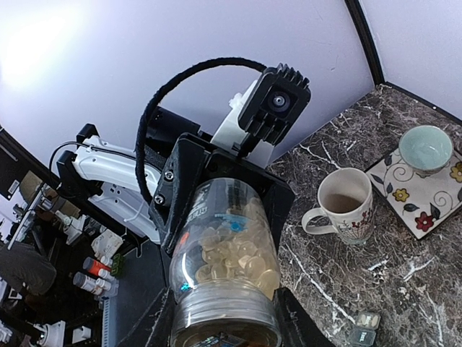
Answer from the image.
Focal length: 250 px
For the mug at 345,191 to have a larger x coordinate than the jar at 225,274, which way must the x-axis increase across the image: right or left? Right.
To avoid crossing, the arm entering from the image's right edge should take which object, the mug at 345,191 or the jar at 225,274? The mug.
